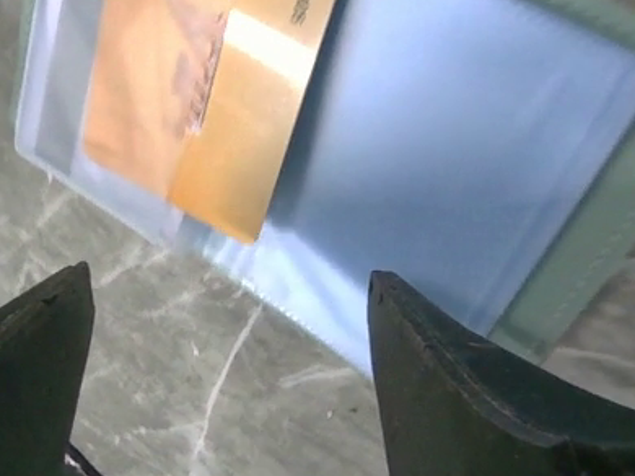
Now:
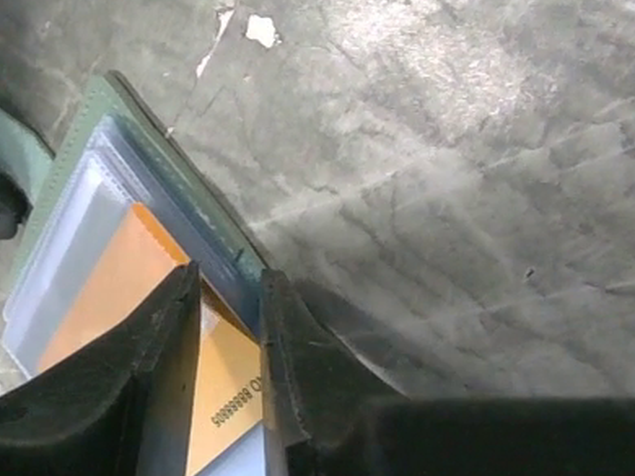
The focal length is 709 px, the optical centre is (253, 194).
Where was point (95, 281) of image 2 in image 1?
[101, 15]
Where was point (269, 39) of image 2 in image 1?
out of view
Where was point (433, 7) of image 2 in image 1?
out of view
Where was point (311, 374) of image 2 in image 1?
on the gripper
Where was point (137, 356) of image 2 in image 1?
on the gripper
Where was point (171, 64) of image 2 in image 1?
out of view
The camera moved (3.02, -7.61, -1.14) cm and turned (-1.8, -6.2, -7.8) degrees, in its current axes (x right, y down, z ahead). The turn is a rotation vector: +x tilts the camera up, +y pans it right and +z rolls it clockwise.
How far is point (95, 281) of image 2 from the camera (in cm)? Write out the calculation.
In image 1: (101, 15)
Lens distortion: small
Without the rotation = (101, 15) rotated by (1.8, 6.2, 7.8) degrees = (205, -20)
Shift in y = -20 - 281 = -301 px
Pixels from centre = -20 - 194 = -214 px
Depth = (focal length * move down - pixels from centre * move ahead) / shift = (709 * (-7.61) - (-214) * (-1.14)) / (-301) = (-5395.49 - 243.96) / (-301) = -5639.45 / (-301) = 18.7 cm
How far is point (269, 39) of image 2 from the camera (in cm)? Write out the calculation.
In image 1: out of view, so can't triangulate
Depth by eye ≈ 13.9 cm
